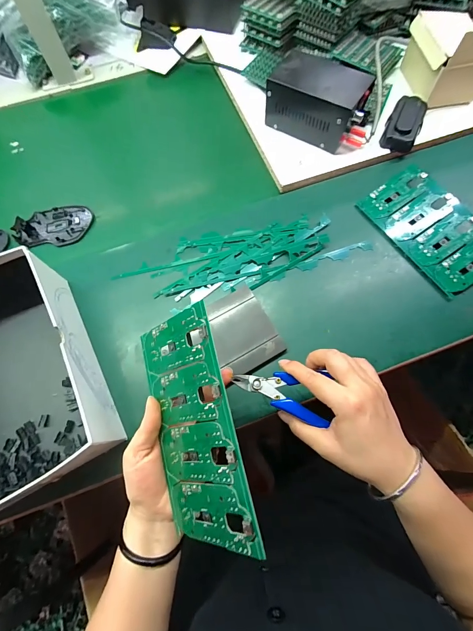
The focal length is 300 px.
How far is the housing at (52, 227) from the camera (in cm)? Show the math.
Edges: (11, 229), (94, 219)
Actual size ≈ 13.2 cm
Size in the image = √((94 - 11)² + (229 - 219)²) = 84 px
Distance = focal length · actual size / size in the image = 300 · 13.2 / 84 = 47.1 cm
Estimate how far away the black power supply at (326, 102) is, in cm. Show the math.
Edges: (268, 78), (353, 114)
Actual size ≈ 14.4 cm
Size in the image = √((353 - 268)² + (114 - 78)²) = 92 px
Distance = focal length · actual size / size in the image = 300 · 14.4 / 92 = 47.0 cm
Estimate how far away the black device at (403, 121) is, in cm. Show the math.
Edges: (417, 96), (391, 152)
Actual size ≈ 10.0 cm
Size in the image = √((417 - 391)² + (152 - 96)²) = 62 px
Distance = focal length · actual size / size in the image = 300 · 10.0 / 62 = 48.4 cm
